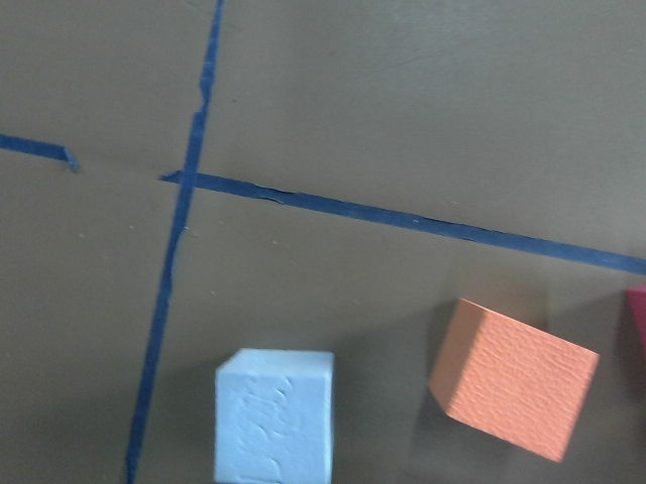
viewer distance to pixel (x=468, y=95): 0.303 metres.
depth at pixel (x=374, y=173): 0.305 metres.
depth to pixel (x=166, y=429): 0.309 metres.
range to pixel (x=615, y=109): 0.297 metres.
lens-to-pixel (x=162, y=224) distance: 0.313 metres.
